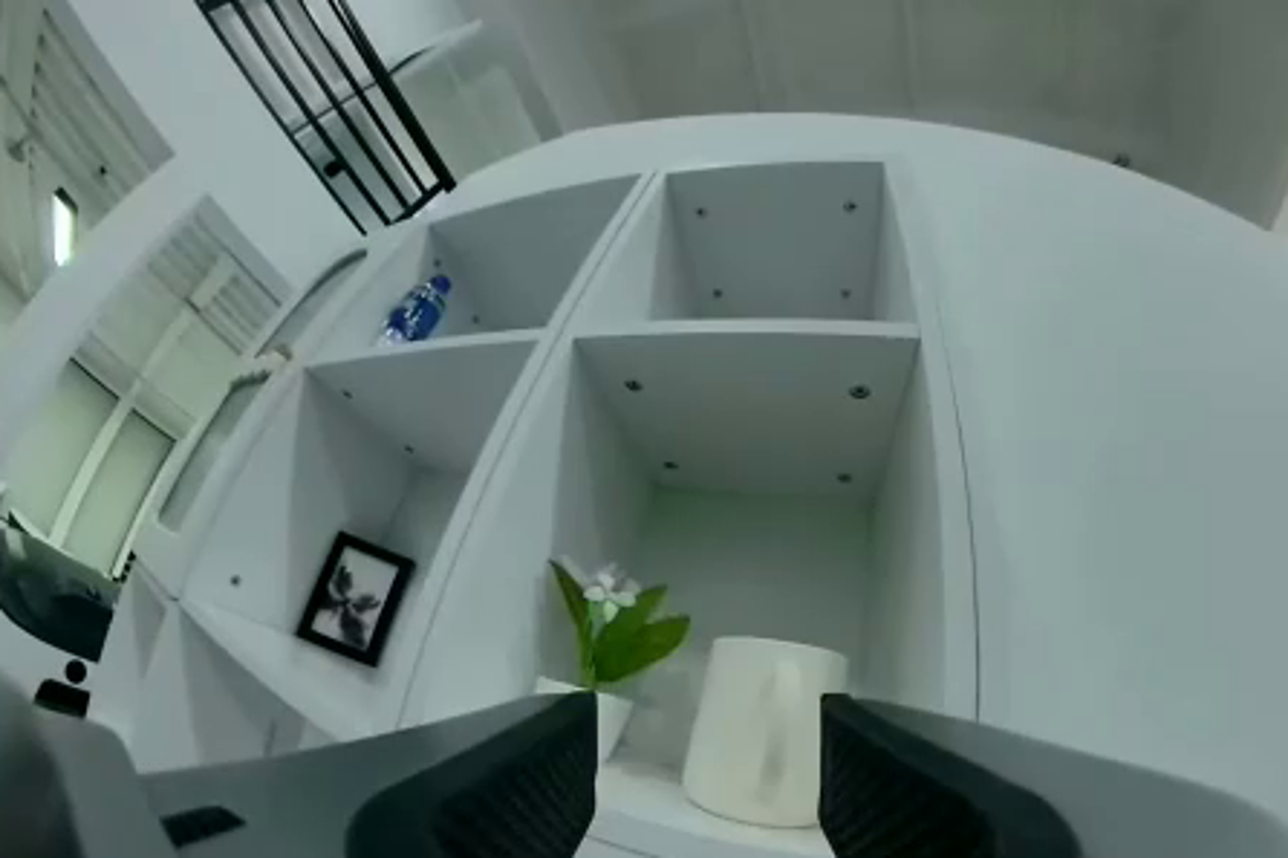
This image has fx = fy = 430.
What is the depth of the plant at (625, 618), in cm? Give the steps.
Real size ~ 7.0 cm
Opposite edges: (613, 570), (639, 674)
Apparent size = sqrt((639 - 613)**2 + (674 - 570)**2) = 107 px
Distance = focal length * real size / apparent size = 430 * 7.0 / 107 = 28.1 cm
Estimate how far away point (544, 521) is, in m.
0.31
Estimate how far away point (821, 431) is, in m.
0.37
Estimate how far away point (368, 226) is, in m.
1.76
